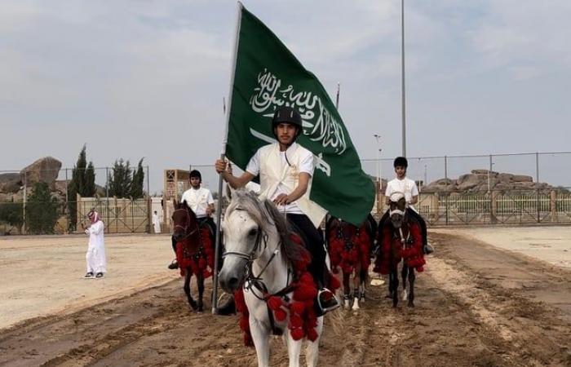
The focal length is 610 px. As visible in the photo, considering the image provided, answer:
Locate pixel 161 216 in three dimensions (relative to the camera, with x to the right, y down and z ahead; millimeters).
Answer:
(-8181, 2187, 40562)

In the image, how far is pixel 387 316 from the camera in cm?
1016

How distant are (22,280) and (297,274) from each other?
13.9m

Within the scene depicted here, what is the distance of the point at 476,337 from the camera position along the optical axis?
27.0ft

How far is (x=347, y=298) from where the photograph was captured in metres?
11.2

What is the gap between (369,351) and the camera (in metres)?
7.65

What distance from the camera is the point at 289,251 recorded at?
4.82 metres

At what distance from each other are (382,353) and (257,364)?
5.23ft

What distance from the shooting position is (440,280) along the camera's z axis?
1453 cm

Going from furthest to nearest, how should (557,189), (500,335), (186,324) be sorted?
(557,189)
(186,324)
(500,335)

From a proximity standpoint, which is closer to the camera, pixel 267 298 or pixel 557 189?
pixel 267 298

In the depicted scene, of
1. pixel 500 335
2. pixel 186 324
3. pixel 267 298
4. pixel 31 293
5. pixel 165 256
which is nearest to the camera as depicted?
pixel 267 298

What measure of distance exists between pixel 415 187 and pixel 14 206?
42.0 metres

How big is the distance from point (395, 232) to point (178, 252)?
3955mm

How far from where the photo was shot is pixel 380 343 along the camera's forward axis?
26.4 feet

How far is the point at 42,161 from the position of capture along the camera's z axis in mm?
65875

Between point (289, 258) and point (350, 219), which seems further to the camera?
point (350, 219)

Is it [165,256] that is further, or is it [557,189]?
[557,189]

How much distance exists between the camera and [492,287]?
1304 centimetres

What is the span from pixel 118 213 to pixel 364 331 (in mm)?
37062

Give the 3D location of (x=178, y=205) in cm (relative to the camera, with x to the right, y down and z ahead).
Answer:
(-192, 40, 1098)

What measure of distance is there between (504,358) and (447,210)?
35275 millimetres

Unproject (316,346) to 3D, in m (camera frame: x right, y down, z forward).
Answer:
(0.26, 1.40, 5.29)
